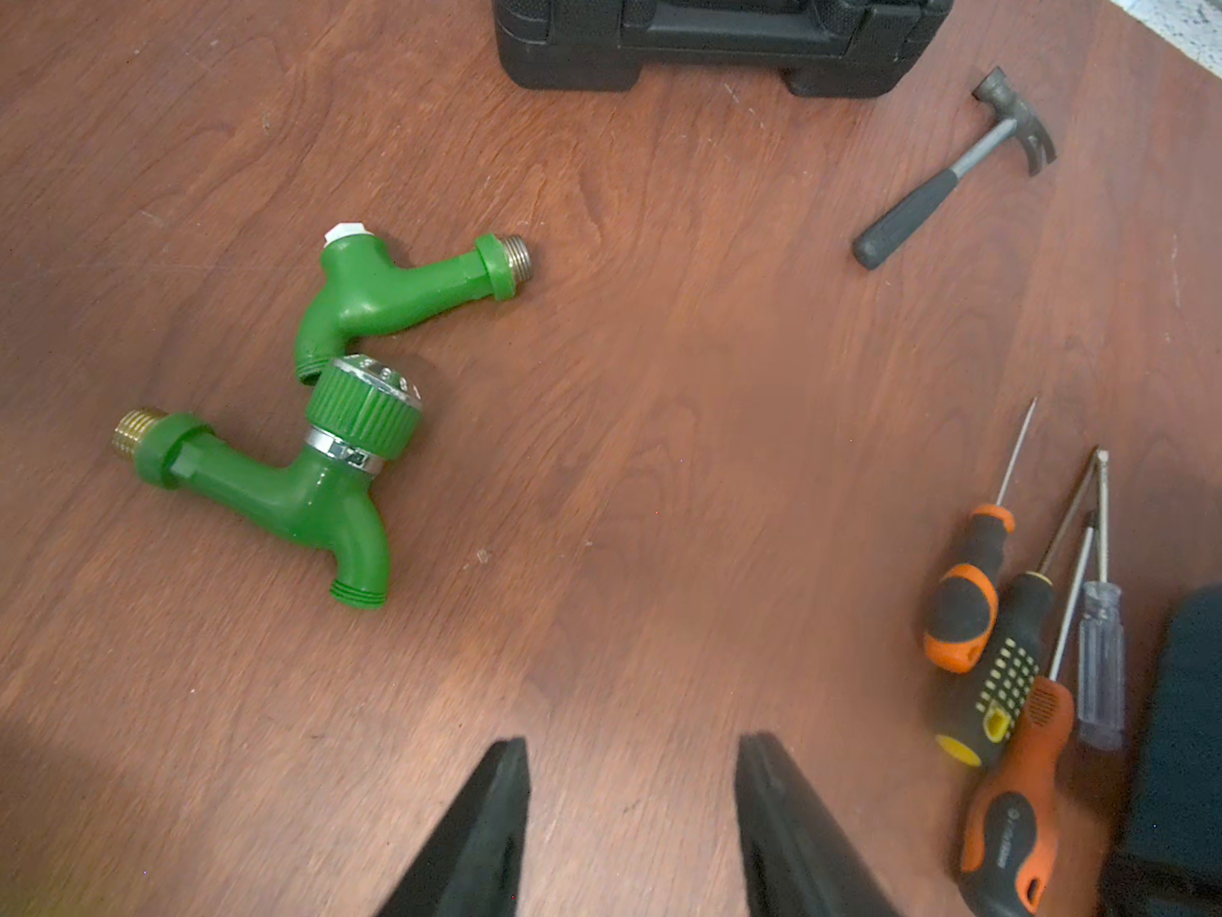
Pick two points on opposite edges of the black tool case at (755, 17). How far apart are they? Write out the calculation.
Actual size ≈ 22.8 cm
Edge pixels: (495, 17), (944, 17)
Size in the image = 944 - 495 = 449 px
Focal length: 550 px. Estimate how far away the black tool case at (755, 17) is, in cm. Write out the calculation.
Distance = focal length * actual size / size in the image = 550 * 22.8 / 449 = 27.9 cm
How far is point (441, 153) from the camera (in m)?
0.27
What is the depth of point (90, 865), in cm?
19.0
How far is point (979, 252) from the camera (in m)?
0.33
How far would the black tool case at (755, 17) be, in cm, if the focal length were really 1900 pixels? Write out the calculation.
Distance = focal length * actual size / size in the image = 1900 * 22.8 / 449 = 96.5 cm
